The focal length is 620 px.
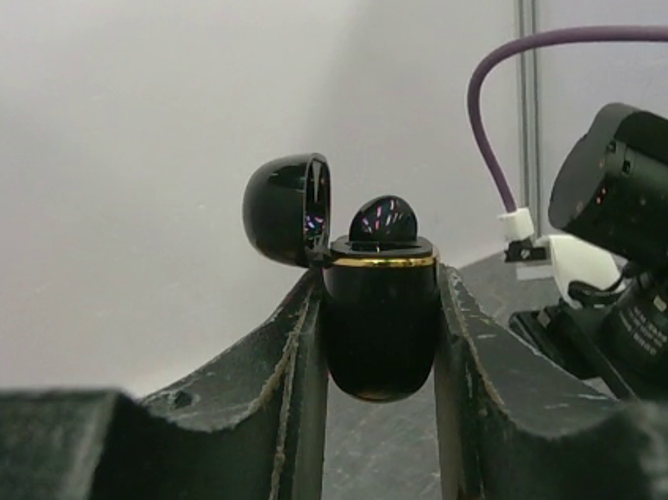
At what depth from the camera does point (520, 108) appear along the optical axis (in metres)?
1.033

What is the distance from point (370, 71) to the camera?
0.856m

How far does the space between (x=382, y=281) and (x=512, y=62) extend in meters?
0.987

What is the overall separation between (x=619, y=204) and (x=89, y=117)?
23.00 inches

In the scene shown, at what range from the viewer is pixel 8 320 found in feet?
2.268

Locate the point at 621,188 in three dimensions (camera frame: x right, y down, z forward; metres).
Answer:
(0.128, -0.027, 0.263)

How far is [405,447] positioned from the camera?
23.64 inches

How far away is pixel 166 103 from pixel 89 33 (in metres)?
0.107

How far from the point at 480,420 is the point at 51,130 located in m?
0.686

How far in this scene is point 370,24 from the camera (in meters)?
0.838

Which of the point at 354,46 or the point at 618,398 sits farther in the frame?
the point at 354,46

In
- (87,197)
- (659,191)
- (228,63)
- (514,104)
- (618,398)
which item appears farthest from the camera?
(514,104)

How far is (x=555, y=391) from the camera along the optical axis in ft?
0.259

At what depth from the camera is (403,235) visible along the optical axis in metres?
0.136

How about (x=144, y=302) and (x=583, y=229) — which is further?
(x=144, y=302)

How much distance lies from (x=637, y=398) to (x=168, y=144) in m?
0.584

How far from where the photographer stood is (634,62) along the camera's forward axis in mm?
854

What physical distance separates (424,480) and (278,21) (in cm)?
55.5

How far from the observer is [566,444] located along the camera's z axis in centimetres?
4.2

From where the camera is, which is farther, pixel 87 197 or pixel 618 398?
pixel 87 197

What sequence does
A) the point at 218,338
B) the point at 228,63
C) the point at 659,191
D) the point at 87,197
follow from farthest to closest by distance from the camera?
the point at 218,338
the point at 228,63
the point at 87,197
the point at 659,191

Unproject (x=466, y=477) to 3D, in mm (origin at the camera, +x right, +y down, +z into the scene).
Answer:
(18, 31, 85)

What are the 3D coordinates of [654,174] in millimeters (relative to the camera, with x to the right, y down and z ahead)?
(144, -34, 263)
